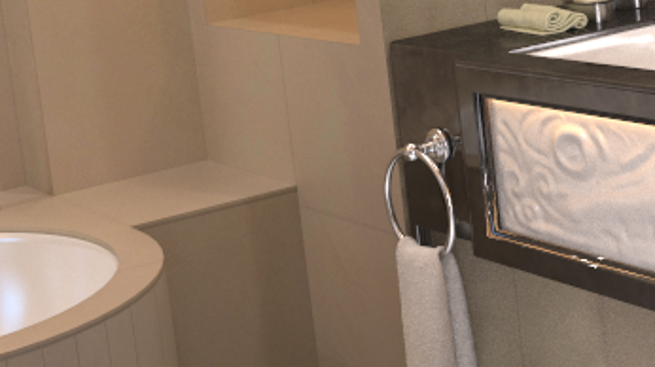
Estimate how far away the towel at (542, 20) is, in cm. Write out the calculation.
Endpoints: (497, 14), (588, 25)
True span ≈ 15.8 cm
Span in the image = √((588 − 497)² + (25 − 14)²) = 92 px
Focal length ≈ 1680 px
Depth = focal length × true span ÷ span in the image = 1680 × 15.8 ÷ 92 = 288.5 cm
